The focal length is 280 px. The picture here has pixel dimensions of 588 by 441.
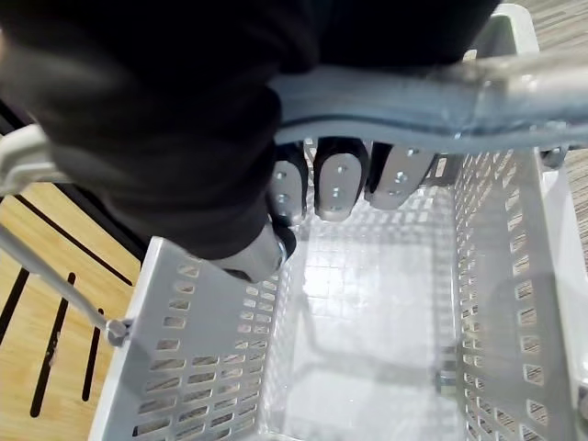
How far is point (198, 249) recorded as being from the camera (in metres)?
0.083

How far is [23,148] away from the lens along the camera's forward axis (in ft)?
0.220

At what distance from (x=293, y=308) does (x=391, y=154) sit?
29.7 cm

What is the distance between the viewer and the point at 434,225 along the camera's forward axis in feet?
1.087

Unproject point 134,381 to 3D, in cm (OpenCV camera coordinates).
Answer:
(-10.0, 9.9, 18.2)

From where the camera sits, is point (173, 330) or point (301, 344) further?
point (301, 344)

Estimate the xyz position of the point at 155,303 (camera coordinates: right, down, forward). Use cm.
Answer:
(-9.2, 5.1, 19.5)

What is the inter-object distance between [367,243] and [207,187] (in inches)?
12.42

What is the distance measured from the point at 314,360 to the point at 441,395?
13.6 cm

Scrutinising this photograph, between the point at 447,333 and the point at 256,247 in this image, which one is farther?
the point at 447,333

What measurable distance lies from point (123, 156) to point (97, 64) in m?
0.016

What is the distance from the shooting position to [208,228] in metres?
0.073

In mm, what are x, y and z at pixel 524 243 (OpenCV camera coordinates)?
(133, 7, 155)

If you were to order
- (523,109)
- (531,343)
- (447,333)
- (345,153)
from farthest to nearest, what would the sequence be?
1. (447,333)
2. (531,343)
3. (345,153)
4. (523,109)

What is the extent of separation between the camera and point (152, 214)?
6.6 centimetres

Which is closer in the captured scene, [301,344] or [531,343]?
[531,343]

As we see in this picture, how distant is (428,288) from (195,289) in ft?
0.841

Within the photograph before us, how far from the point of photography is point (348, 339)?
0.328 metres

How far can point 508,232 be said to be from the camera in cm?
17.6

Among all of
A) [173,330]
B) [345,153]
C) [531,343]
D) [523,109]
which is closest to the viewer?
[523,109]

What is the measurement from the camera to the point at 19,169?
2.79 inches

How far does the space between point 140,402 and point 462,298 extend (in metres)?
0.297

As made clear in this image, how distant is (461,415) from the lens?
276 mm
